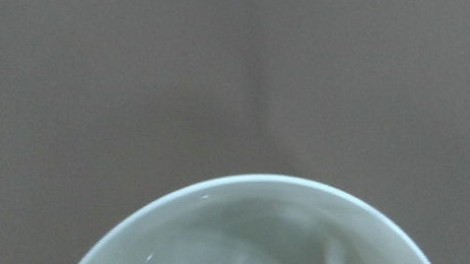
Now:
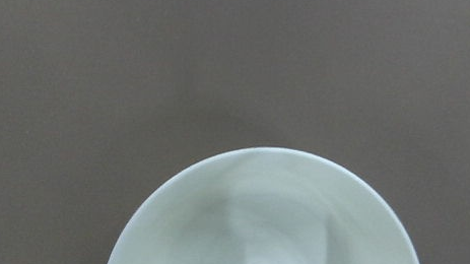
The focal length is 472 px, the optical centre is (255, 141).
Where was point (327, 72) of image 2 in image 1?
[335, 69]
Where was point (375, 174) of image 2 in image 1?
[391, 190]
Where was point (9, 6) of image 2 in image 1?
out of view
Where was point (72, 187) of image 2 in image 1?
[34, 208]
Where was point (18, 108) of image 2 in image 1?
out of view
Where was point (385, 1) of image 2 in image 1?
out of view
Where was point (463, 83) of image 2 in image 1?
out of view
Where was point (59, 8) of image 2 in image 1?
out of view
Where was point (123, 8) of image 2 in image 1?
out of view
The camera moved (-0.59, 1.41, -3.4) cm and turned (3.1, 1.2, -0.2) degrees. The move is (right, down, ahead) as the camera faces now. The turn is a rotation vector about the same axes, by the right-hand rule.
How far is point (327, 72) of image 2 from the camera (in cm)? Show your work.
Match in image 1: (335, 69)
Lens distortion: small
Corrected for the turn = (335, 69) rotated by (-3.1, -1.2, 0.2) degrees = (325, 95)
Disparity in y = 95 - 72 = 23 px
Pixels from centre = 95 - 141 = -46 px
Depth = (focal length * move down - pixels from centre * move ahead) / disparity = (472 * 1.41 - (-46) * (-3.4)) / 23 = (665.52 - 156.4) / 23 = 509.12 / 23 = 22.1 cm
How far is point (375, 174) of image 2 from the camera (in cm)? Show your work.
Match in image 1: (391, 190)
Lens distortion: small
Corrected for the turn = (391, 190) rotated by (-3.1, -1.2, 0.2) degrees = (381, 216)
Disparity in y = 216 - 174 = 42 px
Pixels from centre = 216 - 141 = 75 px
Depth = (focal length * move down - pixels from centre * move ahead) / disparity = (472 * 1.41 - 75 * (-3.4)) / 42 = (665.52 - (-255)) / 42 = 920.52 / 42 = 21.9 cm
